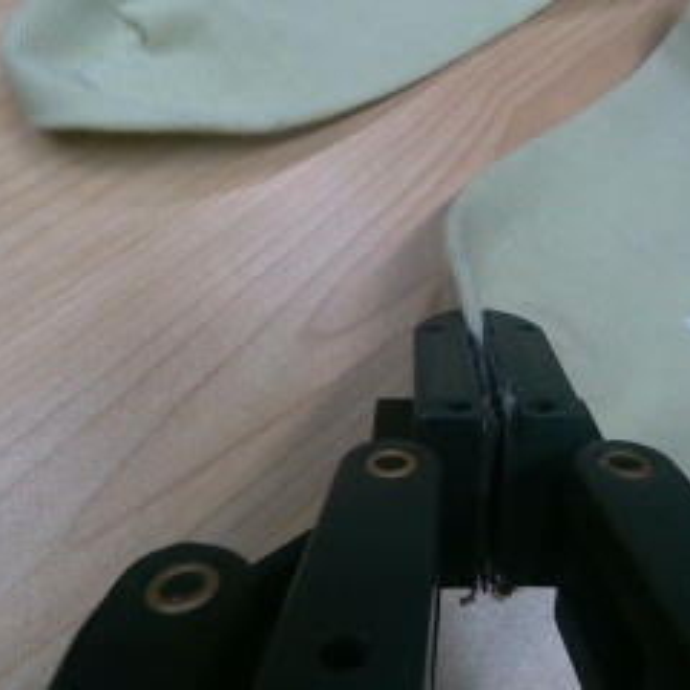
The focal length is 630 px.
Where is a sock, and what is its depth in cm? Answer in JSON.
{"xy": [127, 64], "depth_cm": 13.4}
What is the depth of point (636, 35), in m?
0.18
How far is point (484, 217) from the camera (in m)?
0.12
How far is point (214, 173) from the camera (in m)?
0.13
